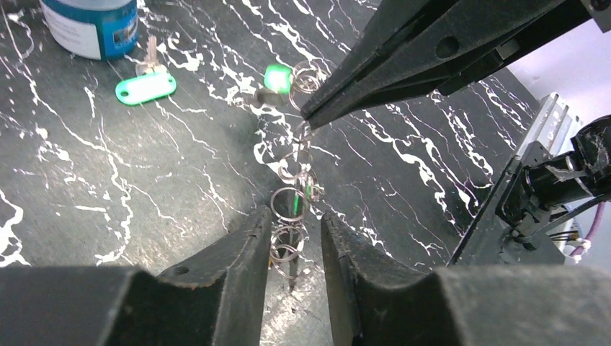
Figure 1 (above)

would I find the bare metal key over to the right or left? left
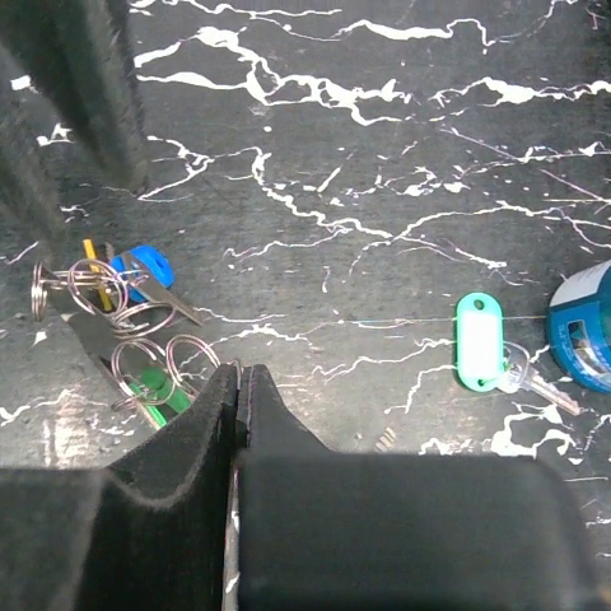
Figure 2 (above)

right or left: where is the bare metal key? right
